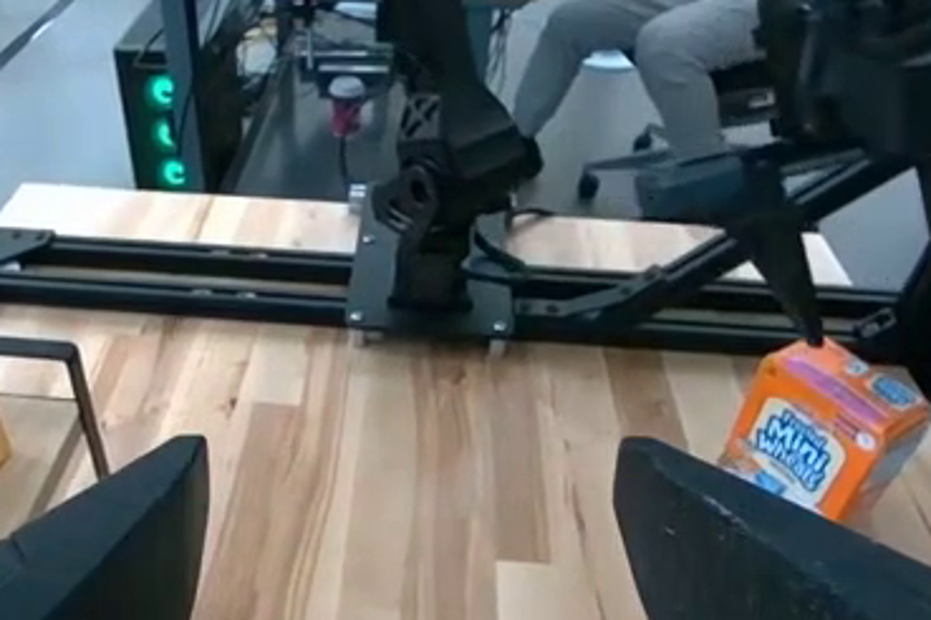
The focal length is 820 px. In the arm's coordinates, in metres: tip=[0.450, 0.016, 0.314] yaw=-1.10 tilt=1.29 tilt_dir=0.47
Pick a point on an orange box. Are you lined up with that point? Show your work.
Orange box: at (833, 419)
Where the gripper would land if it went straight down: below the image
Offset right in the image ≈ 0.238 m
Offset up in the image ≈ 0.236 m
Image right, in the arm's axes = (cos(yaw), sin(yaw)) = (cos(-1.10), sin(-1.10)) = (0.454, -0.891)
Image up, in the arm's axes = (-sin(yaw), cos(yaw)) = (0.891, 0.454)
Move = offset right × image right + offset up × image up = 0.238 × (0.454, -0.891) + 0.236 × (0.891, 0.454) = (0.318, -0.105) m
Target = tip + move = (0.450, 0.016) + (0.318, -0.105) = (0.768, -0.089) m
Length of the move = √(0.318² + (-0.105)²) = 0.335 m
Lined up (within 0.02 m)? 0.335 ≥ 0.02, so no
